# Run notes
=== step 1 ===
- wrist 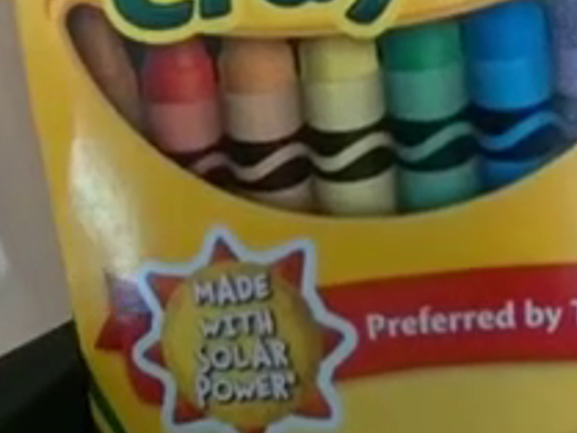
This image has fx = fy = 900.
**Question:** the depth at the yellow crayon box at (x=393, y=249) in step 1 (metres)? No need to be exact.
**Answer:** 0.08 meters

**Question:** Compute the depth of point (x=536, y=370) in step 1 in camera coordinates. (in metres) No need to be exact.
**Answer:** 0.08 meters

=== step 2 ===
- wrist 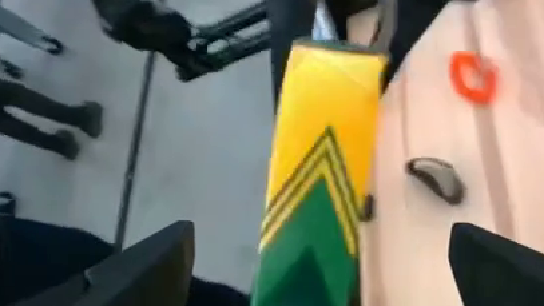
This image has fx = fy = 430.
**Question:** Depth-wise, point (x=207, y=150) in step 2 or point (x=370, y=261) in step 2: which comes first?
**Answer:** point (x=370, y=261) in step 2

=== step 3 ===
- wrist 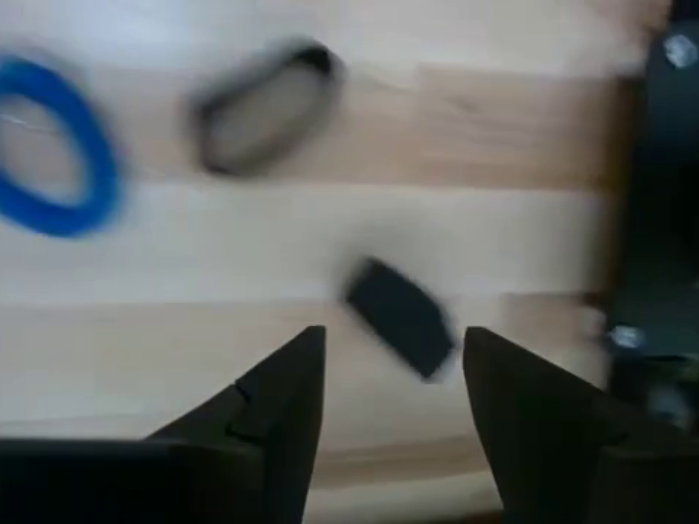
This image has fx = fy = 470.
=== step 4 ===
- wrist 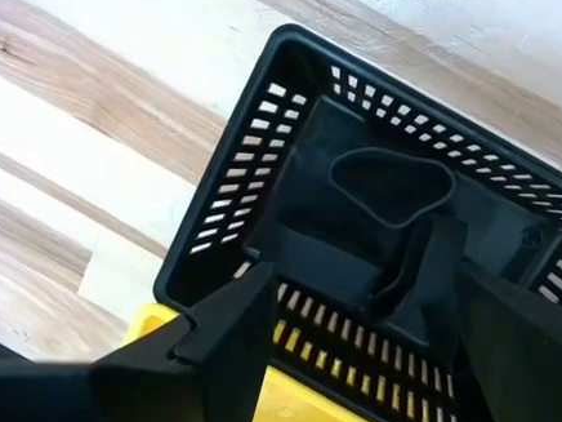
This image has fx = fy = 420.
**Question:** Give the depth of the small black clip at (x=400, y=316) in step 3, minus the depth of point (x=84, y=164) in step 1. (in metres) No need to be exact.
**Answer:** 0.10 meters

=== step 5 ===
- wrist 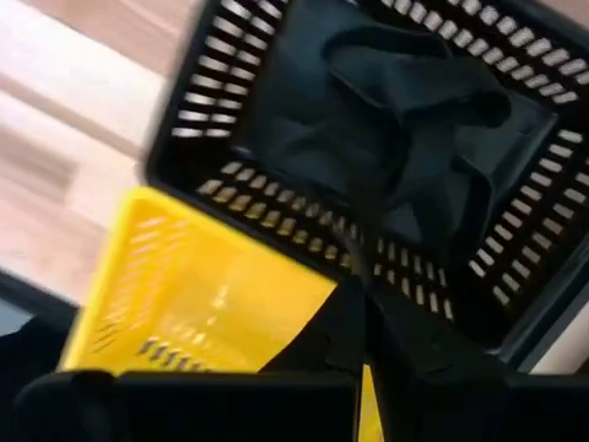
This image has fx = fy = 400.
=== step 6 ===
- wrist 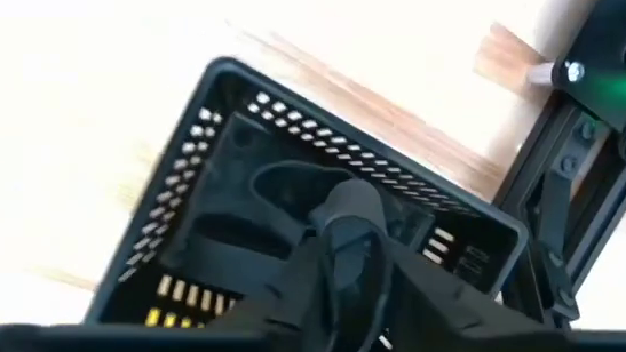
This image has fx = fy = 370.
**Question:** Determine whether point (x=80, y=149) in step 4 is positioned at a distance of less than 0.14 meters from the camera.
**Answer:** nope

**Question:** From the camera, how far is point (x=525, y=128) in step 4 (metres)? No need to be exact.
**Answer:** 0.17 meters

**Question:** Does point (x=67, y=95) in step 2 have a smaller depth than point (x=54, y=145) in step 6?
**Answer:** nope

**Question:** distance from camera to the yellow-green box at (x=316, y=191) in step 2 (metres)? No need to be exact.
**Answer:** 0.12 meters

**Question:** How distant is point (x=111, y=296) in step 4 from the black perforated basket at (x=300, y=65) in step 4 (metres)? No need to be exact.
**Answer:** 0.16 meters

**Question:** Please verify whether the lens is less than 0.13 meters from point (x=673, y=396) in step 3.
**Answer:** nope

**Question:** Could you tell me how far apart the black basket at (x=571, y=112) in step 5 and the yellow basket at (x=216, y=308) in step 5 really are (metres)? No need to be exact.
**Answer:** 0.20 meters

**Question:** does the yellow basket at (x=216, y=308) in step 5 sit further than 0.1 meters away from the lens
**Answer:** yep

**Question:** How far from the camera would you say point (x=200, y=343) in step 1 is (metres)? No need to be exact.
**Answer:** 0.08 meters

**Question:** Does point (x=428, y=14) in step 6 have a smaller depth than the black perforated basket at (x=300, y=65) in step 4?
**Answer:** nope

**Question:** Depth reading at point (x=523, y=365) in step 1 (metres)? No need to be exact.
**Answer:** 0.08 meters

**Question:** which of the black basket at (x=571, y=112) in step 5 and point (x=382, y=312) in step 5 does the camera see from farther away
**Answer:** the black basket at (x=571, y=112) in step 5

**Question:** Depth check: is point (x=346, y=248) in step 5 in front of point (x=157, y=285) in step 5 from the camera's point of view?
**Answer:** yep

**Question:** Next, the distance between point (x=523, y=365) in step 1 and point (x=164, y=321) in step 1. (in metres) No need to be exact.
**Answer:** 0.03 meters

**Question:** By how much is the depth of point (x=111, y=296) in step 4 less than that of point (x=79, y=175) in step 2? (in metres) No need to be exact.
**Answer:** 2.20 meters

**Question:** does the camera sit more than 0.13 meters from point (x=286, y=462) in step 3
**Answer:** nope

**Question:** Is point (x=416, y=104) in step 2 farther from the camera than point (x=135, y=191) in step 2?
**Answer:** nope

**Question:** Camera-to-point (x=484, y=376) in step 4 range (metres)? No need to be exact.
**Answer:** 0.09 meters

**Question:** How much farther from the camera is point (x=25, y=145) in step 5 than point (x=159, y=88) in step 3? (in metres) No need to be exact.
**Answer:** 0.06 meters

